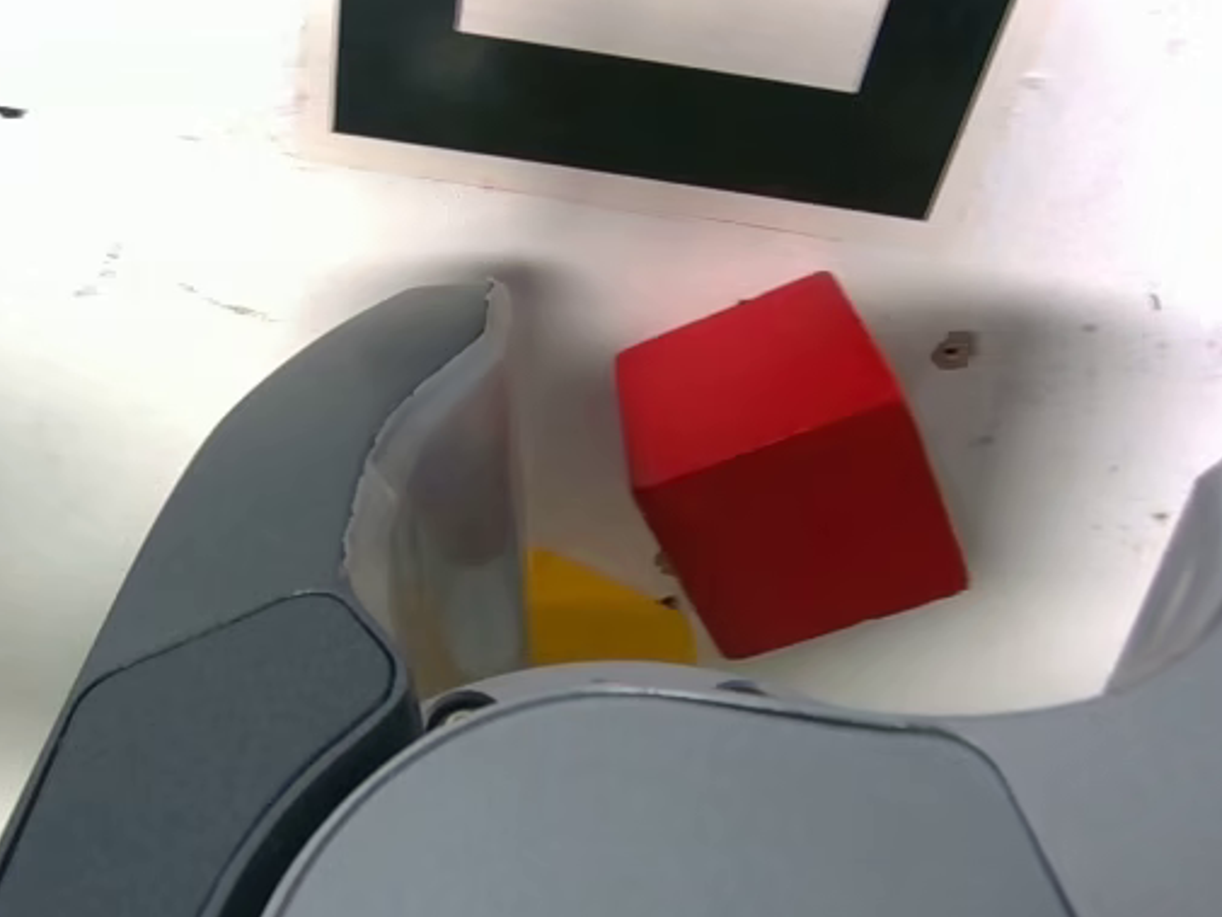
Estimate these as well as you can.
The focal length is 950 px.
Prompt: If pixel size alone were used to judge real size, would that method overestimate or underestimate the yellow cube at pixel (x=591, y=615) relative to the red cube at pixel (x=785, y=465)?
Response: underestimate

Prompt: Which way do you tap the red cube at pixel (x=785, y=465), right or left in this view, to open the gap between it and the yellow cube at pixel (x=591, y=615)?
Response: right

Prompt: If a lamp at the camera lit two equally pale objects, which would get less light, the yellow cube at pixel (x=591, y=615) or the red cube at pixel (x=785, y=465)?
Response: the yellow cube

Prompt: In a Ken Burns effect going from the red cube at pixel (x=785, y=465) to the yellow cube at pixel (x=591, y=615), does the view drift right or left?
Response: left

